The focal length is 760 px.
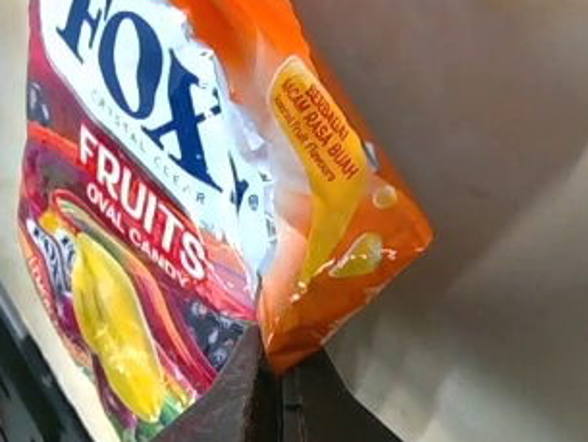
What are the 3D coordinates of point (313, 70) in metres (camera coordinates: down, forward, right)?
(-0.022, 0.112, 0.003)

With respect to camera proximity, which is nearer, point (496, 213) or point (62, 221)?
point (496, 213)

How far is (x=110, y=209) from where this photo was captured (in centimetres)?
16.6

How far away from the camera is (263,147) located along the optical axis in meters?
0.12

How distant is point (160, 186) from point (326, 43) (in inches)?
1.66

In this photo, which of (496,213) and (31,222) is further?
(31,222)

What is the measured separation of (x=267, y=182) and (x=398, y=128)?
27mm

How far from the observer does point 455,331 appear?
0.430 ft

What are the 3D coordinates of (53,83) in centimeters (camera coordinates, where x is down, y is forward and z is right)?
(-3.1, 17.0, -5.4)

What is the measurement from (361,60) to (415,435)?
0.07m

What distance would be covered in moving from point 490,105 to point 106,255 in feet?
0.33

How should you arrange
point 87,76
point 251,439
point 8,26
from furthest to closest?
point 8,26
point 87,76
point 251,439

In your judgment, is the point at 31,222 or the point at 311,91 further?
the point at 31,222

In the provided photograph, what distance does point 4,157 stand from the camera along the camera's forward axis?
304 mm

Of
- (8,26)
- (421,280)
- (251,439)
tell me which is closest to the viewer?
(251,439)

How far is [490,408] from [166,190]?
0.07 metres

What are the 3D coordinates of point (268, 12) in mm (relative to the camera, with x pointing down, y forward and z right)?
(-32, 118, -4)

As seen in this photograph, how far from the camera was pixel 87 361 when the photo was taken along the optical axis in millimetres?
200

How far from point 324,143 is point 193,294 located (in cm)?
5.7

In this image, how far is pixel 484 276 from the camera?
0.403 feet

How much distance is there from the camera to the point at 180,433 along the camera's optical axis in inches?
3.51

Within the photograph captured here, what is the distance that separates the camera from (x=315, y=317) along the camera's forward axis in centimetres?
11.1

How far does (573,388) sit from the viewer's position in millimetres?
114
